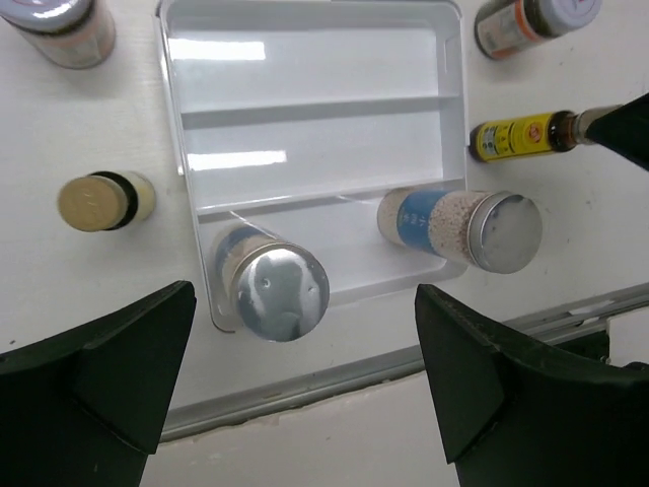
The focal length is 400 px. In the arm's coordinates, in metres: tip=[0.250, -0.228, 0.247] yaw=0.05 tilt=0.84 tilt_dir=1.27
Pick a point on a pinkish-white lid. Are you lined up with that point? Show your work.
Pinkish-white lid: at (57, 19)
Going straight down, the gripper lands at: (257, 262)
Error right in the picture ≈ -0.104 m
Error up in the picture ≈ 0.140 m
Picture right, in the arm's axes = (cos(yaw), sin(yaw)) = (cos(0.05), sin(0.05)) = (0.999, 0.050)
Picture up, in the arm's axes = (-sin(yaw), cos(yaw)) = (-0.050, 0.999)
Move = error right * picture right + error up * picture up = -0.104 * (0.999, 0.050) + 0.140 * (-0.050, 0.999) = (-0.111, 0.135) m
New position = tip + move = (0.250, -0.228) + (-0.111, 0.135) = (0.139, -0.093) m
Distance to move = sqrt((-0.111)^2 + 0.135^2) = 0.175 m
Lined up (within 0.02 m)? 0.175 >= 0.02, so no
